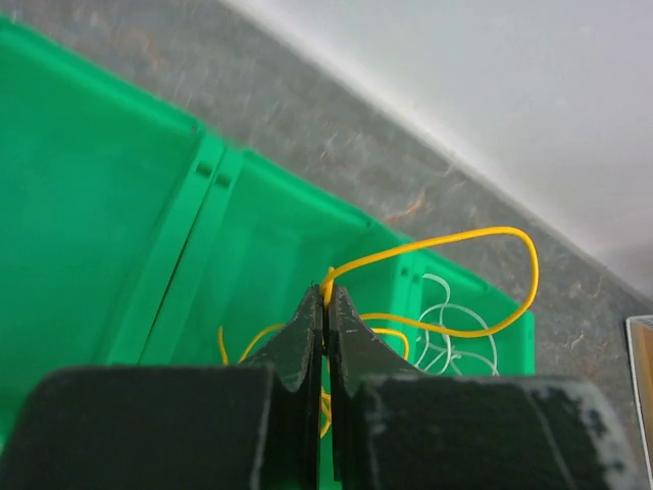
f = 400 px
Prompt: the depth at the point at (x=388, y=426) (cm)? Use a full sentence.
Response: Relative to the camera, the point at (x=388, y=426) sits at a depth of 3.1 cm.

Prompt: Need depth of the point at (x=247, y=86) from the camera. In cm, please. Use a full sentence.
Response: Seen from the camera, the point at (x=247, y=86) lies at a depth of 30.0 cm.

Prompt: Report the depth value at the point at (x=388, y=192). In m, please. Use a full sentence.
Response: Looking through the camera, the point at (x=388, y=192) is about 0.353 m away.

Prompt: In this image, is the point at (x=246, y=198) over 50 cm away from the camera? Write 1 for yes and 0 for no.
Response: 0

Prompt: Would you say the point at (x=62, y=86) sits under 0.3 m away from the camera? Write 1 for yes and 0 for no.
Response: 1

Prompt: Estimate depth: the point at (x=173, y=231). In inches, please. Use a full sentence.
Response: Relative to the camera, the point at (x=173, y=231) sits at a depth of 6.4 in.

